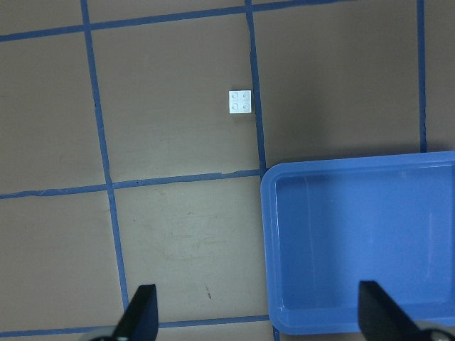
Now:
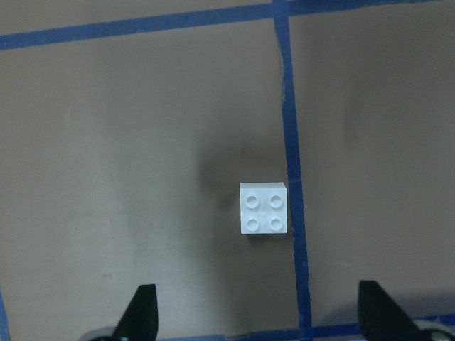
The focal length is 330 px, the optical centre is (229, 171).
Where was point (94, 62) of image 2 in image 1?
[161, 33]
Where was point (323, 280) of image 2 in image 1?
[271, 142]
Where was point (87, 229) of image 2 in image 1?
[154, 115]
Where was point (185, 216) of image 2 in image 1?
[202, 109]
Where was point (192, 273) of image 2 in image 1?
[205, 139]
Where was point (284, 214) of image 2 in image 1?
[249, 102]
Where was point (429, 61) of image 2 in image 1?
[318, 32]
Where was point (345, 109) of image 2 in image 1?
[279, 55]
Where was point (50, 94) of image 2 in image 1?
[140, 48]
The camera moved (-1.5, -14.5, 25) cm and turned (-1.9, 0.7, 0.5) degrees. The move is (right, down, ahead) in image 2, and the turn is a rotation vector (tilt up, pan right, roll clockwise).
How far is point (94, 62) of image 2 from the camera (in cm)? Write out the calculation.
Same point in image 1: (161, 33)
Lens distortion: small
Corrected for the turn = (161, 33) rotated by (1.9, -0.7, -0.5) degrees = (154, 20)
Shift in x = 154 - 94 = 60 px
Pixels from centre = 154 - 229 = -75 px
Depth = (focal length * move right - pixels from centre * move ahead) / shift = (330 * (-1.5) - (-75) * 25) / 60 = (-495 - (-1875)) / 60 = 1380 / 60 = 23.0 cm
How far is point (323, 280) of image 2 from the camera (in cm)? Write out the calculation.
Same point in image 1: (271, 142)
Lens distortion: small
Corrected for the turn = (271, 142) rotated by (1.9, -0.7, -0.5) degrees = (267, 131)
Shift in y = 131 - 280 = -149 px
Pixels from centre = 131 - 171 = -40 px
Depth = (focal length * move down - pixels from centre * move ahead) / shift = (330 * (-14.5) - (-40) * 25) / (-149) = (-4785 - (-1000)) / (-149) = -3785 / (-149) = 25.4 cm
